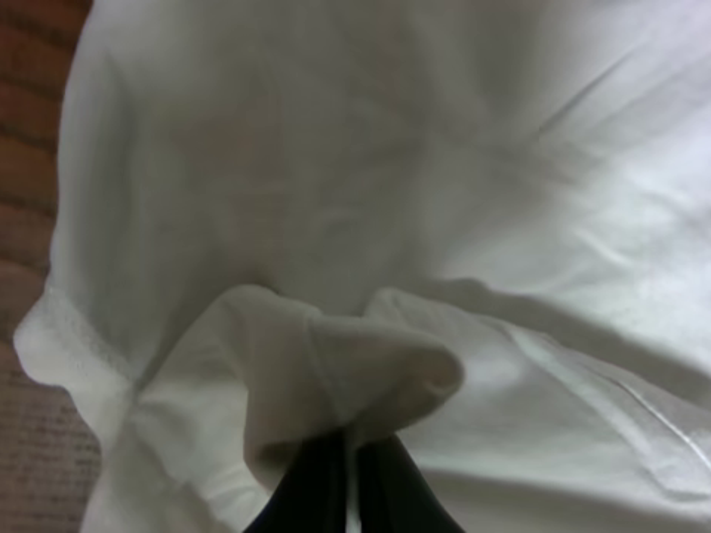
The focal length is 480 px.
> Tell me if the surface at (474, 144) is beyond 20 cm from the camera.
no
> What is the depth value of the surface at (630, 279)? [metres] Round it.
Roughly 0.13 m.
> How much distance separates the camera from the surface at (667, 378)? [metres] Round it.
Estimated at 0.14 m.
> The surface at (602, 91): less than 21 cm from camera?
yes
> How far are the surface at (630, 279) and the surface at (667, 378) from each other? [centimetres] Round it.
About 3 cm, straight-line.
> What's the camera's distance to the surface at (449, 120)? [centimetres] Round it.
Looks like 11 cm.
